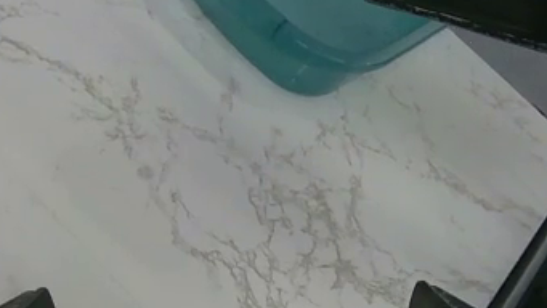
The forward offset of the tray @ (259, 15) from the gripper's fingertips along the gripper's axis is 38.0cm.
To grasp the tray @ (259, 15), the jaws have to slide right.
